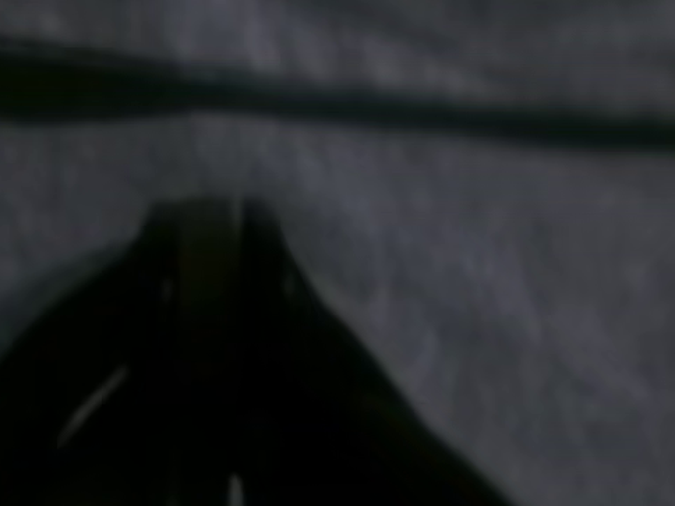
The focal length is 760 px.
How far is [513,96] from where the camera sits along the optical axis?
5.77 inches

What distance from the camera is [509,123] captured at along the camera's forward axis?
0.147 metres

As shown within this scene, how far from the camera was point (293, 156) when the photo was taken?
129mm

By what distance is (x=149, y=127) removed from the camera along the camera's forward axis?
4.77 inches

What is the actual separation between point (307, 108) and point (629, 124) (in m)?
0.065

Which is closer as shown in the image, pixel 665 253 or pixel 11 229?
pixel 11 229

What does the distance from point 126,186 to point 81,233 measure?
0.41 inches

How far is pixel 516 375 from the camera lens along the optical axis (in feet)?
0.465

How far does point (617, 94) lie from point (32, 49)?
0.107m

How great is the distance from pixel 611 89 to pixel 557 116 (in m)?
0.012

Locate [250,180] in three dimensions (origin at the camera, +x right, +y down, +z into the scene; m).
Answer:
(-0.015, -0.012, 0.126)

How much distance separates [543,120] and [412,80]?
2.7 cm

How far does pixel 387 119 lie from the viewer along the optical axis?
136mm

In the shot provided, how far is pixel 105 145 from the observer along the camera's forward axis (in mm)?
119

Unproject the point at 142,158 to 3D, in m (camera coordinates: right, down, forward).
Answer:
(-0.032, -0.015, 0.120)

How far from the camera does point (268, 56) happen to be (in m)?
0.128

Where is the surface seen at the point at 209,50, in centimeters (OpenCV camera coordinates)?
(-2.1, -3.3, 12.3)

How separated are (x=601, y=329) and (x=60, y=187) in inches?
3.99

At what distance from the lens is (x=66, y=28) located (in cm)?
11.4
